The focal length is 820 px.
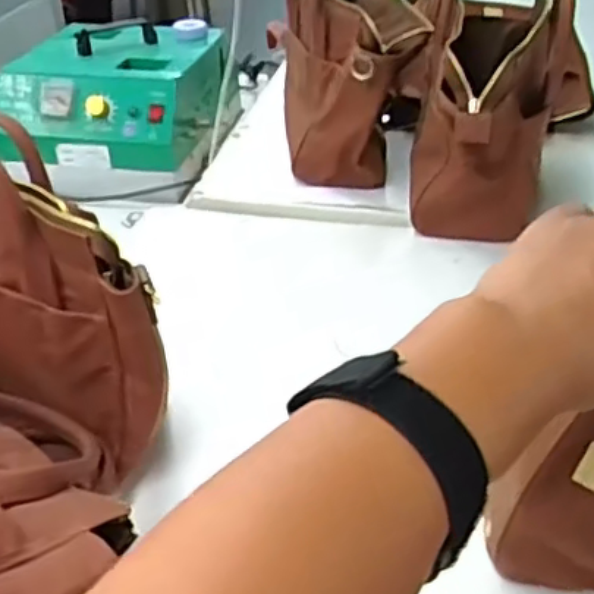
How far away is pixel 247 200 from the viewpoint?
960 millimetres

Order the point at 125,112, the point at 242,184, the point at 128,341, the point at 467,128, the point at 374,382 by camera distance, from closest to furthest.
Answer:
the point at 374,382
the point at 128,341
the point at 467,128
the point at 242,184
the point at 125,112

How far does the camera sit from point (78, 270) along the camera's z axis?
1.765 ft

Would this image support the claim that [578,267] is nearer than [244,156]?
Yes

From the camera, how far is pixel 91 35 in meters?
1.40

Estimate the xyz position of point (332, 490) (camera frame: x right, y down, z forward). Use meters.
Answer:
(0.010, 0.054, 0.230)

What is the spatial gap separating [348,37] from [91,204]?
51.8cm

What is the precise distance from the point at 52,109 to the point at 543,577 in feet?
3.40

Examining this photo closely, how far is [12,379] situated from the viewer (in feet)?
2.03

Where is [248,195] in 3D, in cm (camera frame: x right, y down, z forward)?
(-5.7, -11.9, 96.3)

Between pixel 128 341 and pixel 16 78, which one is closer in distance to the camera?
pixel 128 341

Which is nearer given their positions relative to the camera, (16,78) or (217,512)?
(217,512)

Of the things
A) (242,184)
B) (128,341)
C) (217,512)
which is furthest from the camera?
(242,184)

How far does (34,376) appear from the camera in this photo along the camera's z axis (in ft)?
2.00

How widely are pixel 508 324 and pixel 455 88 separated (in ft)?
1.76

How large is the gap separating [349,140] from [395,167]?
15.8 cm

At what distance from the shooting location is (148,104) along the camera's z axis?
4.090 ft

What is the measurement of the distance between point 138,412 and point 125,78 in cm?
79.0

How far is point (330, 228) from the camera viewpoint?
0.96 metres

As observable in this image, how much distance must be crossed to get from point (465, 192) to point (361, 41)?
0.709ft

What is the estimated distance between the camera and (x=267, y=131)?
1129 mm

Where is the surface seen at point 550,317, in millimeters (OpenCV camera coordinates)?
(100, 8, 317)

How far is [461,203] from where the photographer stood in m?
0.85
